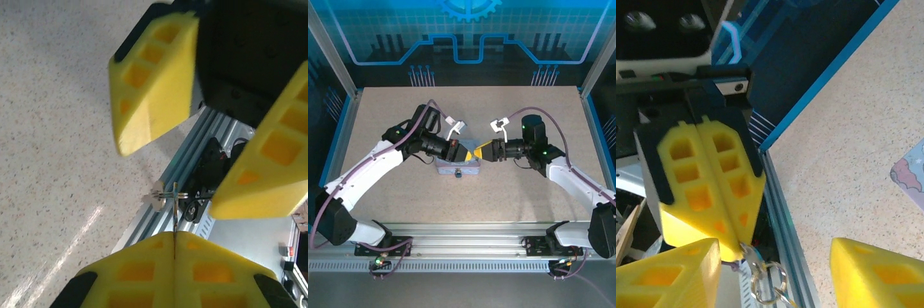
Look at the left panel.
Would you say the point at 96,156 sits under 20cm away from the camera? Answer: No.
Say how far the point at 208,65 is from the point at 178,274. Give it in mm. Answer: Approx. 115mm.
